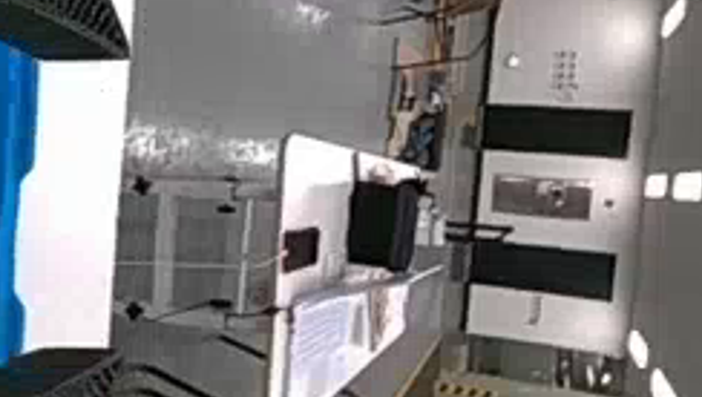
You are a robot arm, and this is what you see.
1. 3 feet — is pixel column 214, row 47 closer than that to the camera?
No
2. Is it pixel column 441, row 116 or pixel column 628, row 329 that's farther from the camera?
Pixel column 628, row 329
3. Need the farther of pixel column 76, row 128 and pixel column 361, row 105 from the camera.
Pixel column 361, row 105
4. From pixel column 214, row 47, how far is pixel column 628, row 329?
26.3 feet
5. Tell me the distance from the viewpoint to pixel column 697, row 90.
20.9 feet
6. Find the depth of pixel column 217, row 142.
7.5 feet
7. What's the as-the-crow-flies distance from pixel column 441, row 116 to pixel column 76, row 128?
17.4 feet
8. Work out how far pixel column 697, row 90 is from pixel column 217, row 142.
19.1 feet
